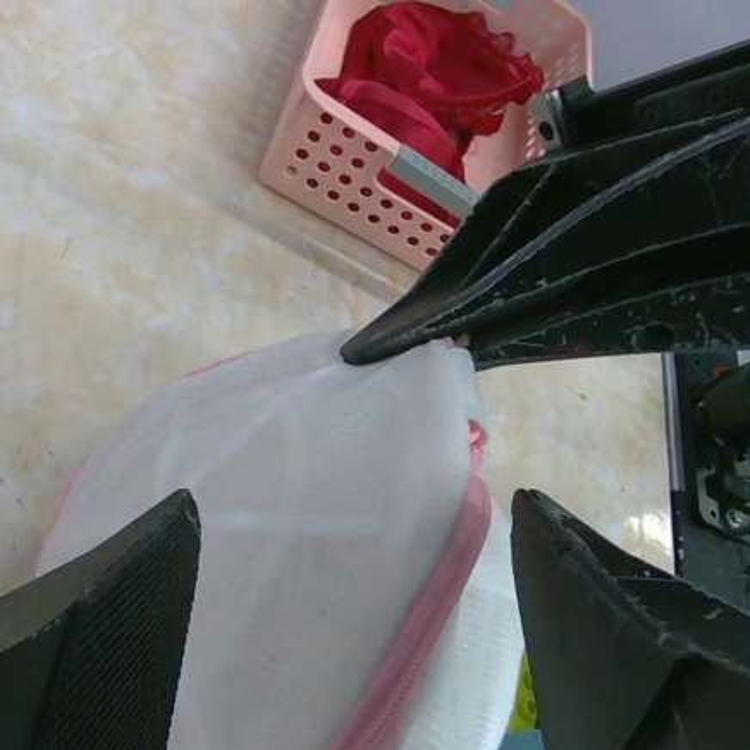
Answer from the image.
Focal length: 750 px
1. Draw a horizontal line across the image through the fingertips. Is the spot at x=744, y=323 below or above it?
above
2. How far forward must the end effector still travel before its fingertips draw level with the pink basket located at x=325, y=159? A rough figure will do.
about 31cm
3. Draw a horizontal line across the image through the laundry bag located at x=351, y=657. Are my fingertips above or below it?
above
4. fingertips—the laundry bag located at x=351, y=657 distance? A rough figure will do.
about 3cm
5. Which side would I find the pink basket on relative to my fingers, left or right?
left
